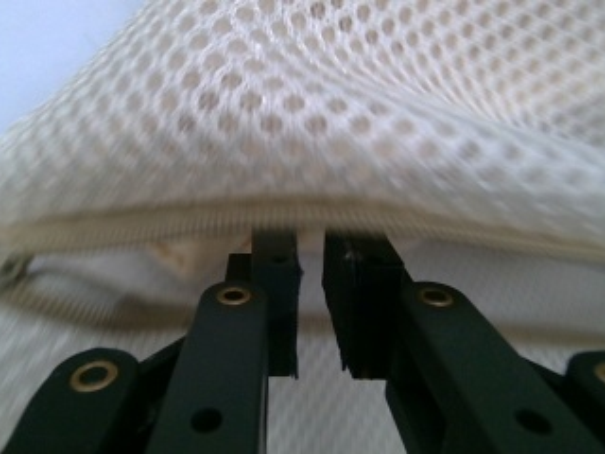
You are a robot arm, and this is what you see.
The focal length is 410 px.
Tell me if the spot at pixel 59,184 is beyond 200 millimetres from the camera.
no
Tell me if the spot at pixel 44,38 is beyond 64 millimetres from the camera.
yes
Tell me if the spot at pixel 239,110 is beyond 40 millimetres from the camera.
yes
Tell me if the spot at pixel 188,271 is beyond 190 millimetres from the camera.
no
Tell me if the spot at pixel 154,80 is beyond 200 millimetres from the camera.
no
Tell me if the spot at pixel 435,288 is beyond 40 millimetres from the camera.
yes
